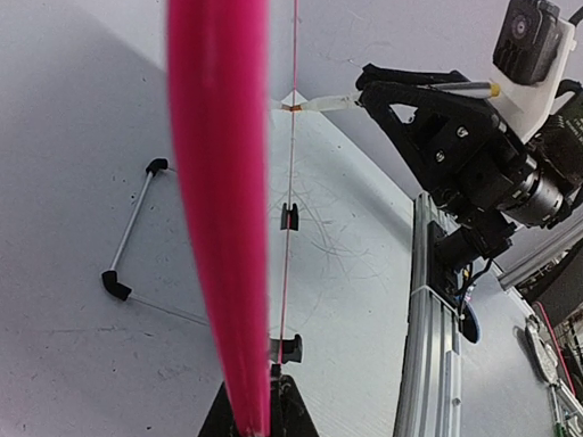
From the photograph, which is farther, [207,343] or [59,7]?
[59,7]

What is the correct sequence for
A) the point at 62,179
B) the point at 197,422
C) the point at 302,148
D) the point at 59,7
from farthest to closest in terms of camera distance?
the point at 302,148, the point at 59,7, the point at 62,179, the point at 197,422

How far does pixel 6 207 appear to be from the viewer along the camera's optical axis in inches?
9.23

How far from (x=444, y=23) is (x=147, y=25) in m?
0.521

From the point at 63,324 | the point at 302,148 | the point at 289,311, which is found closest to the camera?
the point at 63,324

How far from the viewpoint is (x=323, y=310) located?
0.404 m

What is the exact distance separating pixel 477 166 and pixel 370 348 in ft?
0.864

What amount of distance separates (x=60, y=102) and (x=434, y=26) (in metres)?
0.624

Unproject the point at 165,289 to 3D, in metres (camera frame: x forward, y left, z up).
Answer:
(0.294, 0.099, -0.058)

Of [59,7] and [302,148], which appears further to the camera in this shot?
[302,148]

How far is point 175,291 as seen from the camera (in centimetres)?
30.0

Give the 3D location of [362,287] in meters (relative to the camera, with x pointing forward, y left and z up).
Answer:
(0.475, -0.089, -0.086)

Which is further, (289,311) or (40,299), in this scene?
(289,311)

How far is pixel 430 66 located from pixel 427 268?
37.0 cm

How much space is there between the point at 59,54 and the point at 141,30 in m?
0.178

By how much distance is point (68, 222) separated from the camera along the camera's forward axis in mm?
268

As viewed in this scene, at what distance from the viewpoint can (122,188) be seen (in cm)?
32.4

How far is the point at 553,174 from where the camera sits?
10.34 inches

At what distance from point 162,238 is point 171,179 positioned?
0.076m

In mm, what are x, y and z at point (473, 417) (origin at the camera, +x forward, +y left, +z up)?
(459, -257, -280)

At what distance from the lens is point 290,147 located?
0.574m

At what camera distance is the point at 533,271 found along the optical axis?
0.807 metres

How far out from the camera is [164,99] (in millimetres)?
443
